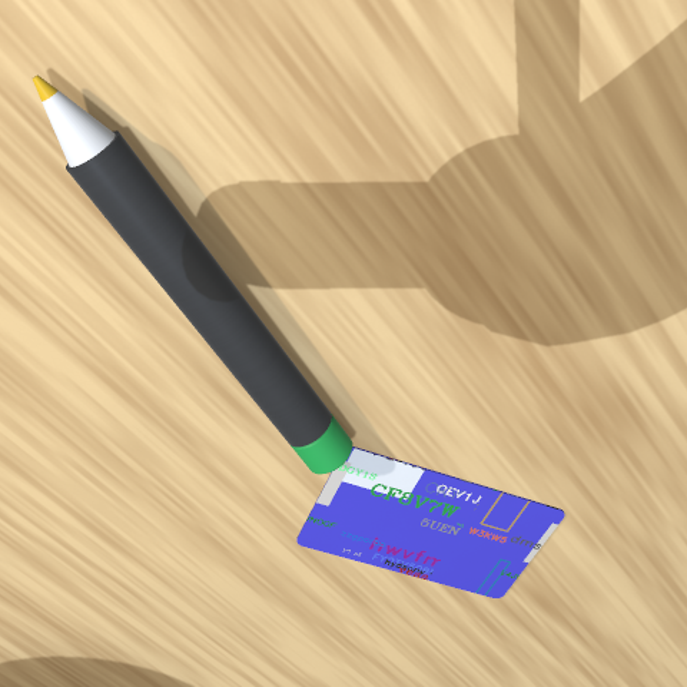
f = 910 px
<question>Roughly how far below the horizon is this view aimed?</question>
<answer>53 deg</answer>
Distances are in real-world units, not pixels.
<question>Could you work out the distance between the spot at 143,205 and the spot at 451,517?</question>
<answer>161 mm</answer>
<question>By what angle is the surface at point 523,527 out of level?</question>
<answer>0 deg</answer>
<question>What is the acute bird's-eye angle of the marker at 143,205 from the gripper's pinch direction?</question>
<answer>62 deg</answer>
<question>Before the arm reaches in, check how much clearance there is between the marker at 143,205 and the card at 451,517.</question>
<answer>5 mm</answer>
